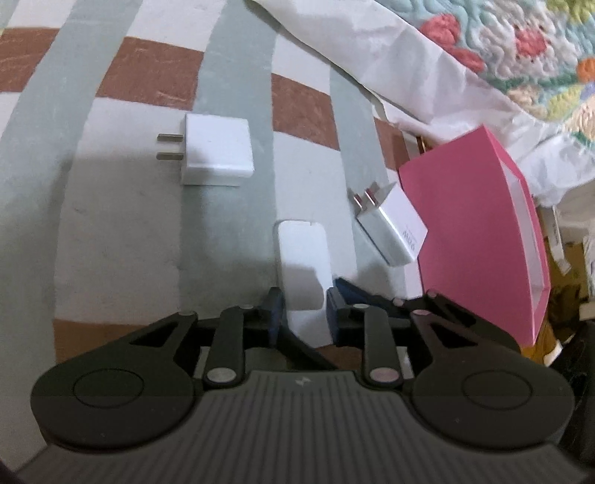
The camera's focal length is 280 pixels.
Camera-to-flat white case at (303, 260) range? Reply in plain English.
The depth is 0.187 m.
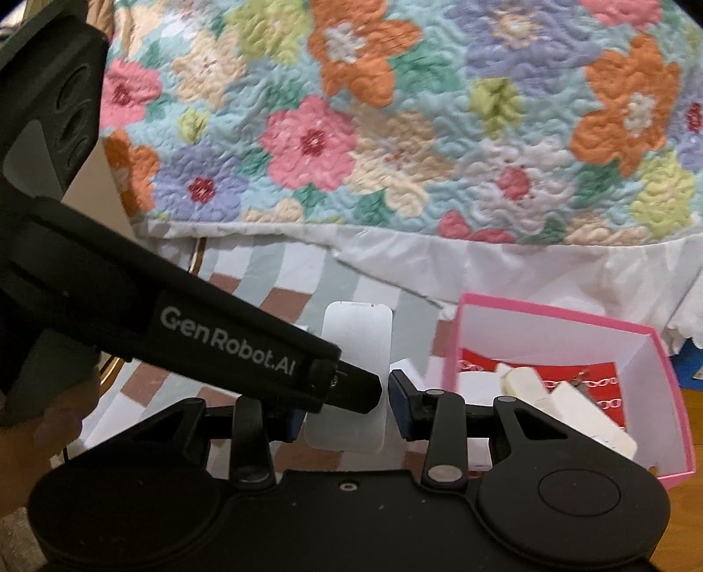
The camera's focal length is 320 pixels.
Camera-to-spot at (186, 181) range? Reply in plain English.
The depth is 0.461 m.
